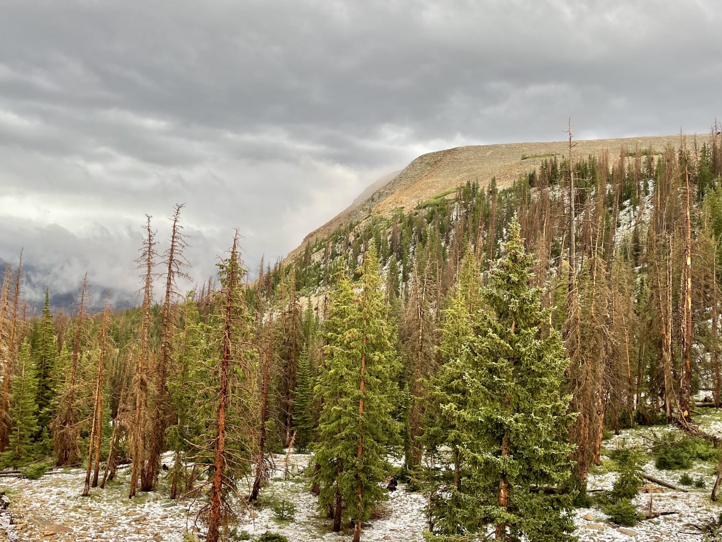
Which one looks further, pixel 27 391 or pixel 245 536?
pixel 27 391

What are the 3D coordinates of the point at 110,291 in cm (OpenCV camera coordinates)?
(-1381, 114, 2863)

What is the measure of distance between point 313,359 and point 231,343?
116 ft

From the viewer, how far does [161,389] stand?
1191 inches

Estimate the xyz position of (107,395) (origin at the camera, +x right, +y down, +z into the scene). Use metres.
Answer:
(-15.99, 7.81, 33.11)

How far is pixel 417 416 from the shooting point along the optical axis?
32.8 m

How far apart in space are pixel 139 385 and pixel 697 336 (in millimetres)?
47841

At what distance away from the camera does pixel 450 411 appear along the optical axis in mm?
17451

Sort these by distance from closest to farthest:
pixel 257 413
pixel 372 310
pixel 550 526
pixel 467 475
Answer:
pixel 550 526
pixel 467 475
pixel 257 413
pixel 372 310

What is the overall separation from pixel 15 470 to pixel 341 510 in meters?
24.6

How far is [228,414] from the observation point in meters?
21.7

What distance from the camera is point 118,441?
36834 mm

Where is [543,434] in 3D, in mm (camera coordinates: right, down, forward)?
(5266, 4734, 15546)

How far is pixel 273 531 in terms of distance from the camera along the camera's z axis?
28.9 m

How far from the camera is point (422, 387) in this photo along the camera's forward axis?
31959 millimetres

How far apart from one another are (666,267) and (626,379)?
11.4m

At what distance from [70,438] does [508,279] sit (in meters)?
37.3

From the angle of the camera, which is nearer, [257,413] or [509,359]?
[509,359]

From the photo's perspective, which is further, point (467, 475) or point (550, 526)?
point (467, 475)

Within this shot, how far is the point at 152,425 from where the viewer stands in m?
30.8

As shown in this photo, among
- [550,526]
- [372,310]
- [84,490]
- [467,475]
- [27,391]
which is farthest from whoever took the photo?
[27,391]

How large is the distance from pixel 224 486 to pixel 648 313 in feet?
133

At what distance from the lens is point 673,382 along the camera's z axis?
43.1 meters
